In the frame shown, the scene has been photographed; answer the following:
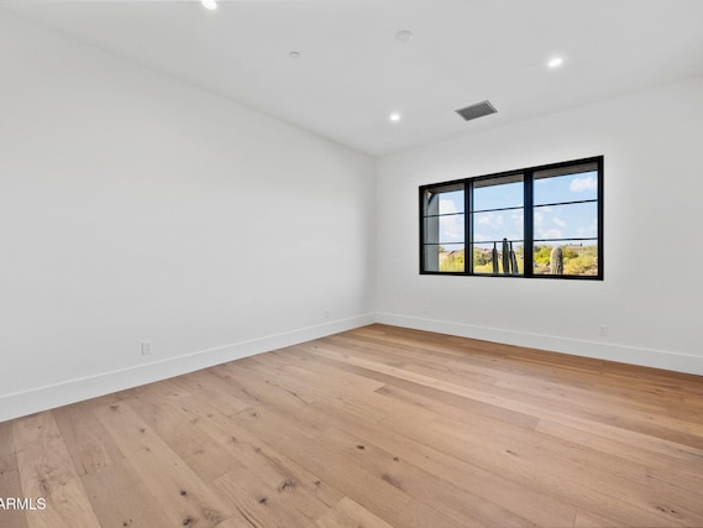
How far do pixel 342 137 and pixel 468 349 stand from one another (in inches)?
132

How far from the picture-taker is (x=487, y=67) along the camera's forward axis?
2.93 m

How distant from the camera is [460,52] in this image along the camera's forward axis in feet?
8.92

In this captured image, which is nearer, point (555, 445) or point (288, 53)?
point (555, 445)

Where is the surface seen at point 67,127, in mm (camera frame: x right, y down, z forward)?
(-2214, -1060, 2531)

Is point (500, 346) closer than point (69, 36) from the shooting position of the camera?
No

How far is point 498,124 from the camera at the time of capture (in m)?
4.16

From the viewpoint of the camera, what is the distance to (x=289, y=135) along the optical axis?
420 centimetres

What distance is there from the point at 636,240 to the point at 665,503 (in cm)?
277

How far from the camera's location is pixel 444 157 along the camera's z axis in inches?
189

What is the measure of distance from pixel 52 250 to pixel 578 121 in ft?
17.1

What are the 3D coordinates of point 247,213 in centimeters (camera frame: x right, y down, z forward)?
(-119, -58, 373)

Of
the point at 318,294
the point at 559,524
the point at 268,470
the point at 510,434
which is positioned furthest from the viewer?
the point at 318,294

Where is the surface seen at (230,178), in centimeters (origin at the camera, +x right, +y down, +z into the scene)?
(-133, -94, 357)

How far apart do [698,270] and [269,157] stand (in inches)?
181

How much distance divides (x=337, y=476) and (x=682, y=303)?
368 cm

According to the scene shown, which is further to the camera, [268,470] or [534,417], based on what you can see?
[534,417]

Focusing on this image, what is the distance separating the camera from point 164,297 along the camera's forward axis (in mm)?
3067

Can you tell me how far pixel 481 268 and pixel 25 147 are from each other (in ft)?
15.8

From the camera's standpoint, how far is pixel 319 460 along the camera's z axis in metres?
1.81

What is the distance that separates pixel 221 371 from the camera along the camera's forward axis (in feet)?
10.6

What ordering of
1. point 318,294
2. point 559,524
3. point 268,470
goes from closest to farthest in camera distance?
point 559,524 < point 268,470 < point 318,294

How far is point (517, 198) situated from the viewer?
13.9 ft
